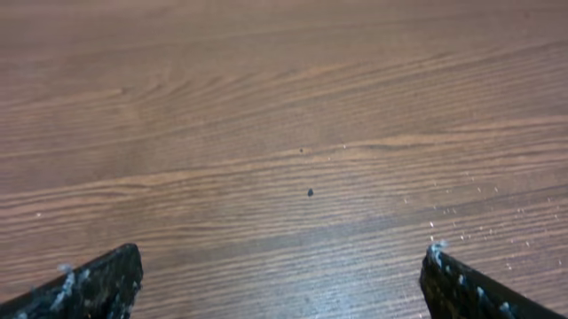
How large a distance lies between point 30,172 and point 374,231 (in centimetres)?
26.6

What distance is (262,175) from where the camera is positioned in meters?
0.224

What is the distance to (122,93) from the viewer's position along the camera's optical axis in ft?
0.960

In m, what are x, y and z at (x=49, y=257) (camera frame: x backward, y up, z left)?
(-0.182, -0.062, 0.150)

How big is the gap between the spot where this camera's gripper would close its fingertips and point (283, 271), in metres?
0.088

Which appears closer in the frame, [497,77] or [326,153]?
[326,153]

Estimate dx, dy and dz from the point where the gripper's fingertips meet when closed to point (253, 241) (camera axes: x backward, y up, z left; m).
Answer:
(-0.093, -0.020, 0.020)

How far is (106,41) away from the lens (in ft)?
1.196

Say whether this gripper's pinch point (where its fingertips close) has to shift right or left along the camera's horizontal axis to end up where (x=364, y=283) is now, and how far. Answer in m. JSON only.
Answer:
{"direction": "right", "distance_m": 0.048}

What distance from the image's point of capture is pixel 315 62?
33.0 centimetres

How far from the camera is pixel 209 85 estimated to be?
30.0 centimetres

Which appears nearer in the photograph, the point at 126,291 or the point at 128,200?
the point at 126,291

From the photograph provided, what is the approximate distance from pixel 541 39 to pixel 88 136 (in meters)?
0.532

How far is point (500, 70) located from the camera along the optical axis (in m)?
0.320

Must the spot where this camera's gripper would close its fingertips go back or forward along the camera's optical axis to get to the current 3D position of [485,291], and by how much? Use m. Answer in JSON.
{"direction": "back", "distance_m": 0.029}

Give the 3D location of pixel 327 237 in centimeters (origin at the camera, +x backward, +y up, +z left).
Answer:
(-19.1, -5.2, -2.8)

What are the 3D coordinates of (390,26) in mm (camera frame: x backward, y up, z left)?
(-391, 183, -143)

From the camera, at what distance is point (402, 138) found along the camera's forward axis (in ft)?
0.819

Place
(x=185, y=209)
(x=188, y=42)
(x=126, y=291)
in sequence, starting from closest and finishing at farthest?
(x=126, y=291)
(x=185, y=209)
(x=188, y=42)

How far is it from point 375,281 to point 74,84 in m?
0.343

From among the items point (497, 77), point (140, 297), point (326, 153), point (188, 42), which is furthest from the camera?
point (188, 42)

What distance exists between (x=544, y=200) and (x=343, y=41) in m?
0.264

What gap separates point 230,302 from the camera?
0.540 feet

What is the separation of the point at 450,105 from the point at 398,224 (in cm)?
15.4

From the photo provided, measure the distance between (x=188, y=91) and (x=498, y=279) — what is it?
0.965 ft

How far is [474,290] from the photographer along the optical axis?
7.0 centimetres

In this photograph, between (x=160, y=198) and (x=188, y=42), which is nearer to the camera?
(x=160, y=198)
